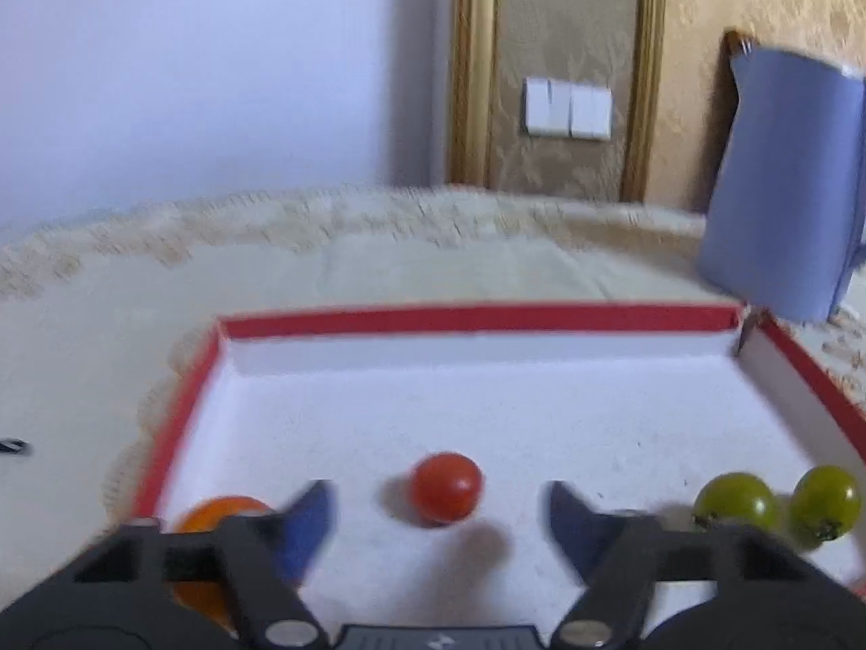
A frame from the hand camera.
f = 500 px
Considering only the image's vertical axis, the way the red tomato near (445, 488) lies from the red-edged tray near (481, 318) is down.
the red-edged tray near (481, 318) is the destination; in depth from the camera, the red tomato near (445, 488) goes farther
